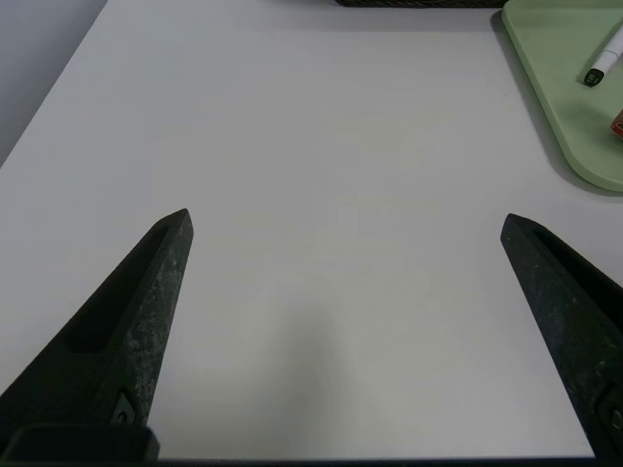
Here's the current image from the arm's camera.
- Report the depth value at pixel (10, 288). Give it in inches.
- About 10.1 inches from the camera.
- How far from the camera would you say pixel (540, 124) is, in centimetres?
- That's 33.3 centimetres.
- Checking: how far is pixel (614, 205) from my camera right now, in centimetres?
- About 28.2 centimetres.
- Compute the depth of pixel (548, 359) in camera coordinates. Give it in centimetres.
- The depth is 22.2 centimetres.
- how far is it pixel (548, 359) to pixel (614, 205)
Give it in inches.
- 5.2 inches
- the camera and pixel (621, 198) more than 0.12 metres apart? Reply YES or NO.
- YES
